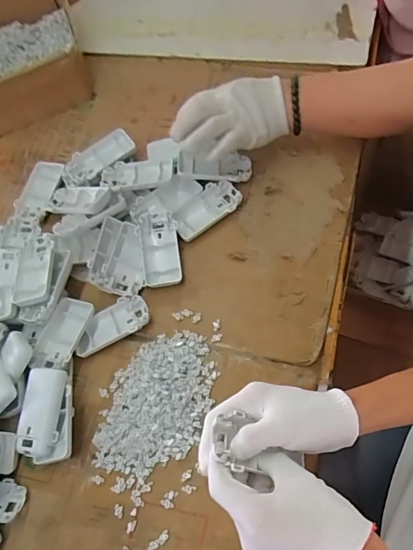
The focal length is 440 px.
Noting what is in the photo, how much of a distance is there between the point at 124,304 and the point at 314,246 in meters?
0.240

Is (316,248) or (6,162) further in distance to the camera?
(6,162)

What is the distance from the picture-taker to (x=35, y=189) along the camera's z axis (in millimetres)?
679

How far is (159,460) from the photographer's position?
0.447 metres

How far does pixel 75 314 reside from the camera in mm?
546

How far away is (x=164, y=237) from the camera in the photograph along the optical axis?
22.92 inches

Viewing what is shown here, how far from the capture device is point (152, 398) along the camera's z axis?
0.471 m

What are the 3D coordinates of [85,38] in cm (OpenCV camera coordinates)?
(-17.0, -32.8, 78.9)

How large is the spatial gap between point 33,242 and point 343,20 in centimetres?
52.6

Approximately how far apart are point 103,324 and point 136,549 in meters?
0.257

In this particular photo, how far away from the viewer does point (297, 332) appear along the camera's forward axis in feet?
1.625

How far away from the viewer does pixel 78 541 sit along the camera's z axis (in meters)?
0.421

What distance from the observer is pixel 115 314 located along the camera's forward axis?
546 mm

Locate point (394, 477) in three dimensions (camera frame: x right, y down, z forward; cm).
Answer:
(23.8, 25.7, 48.8)

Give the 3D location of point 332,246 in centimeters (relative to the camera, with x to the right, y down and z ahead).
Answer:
(15.7, -2.4, 54.6)

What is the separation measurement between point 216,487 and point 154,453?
15.6 cm

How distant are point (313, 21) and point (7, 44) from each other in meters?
0.461

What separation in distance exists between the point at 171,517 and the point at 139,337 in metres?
0.209

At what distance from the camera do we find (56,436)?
1.513 feet
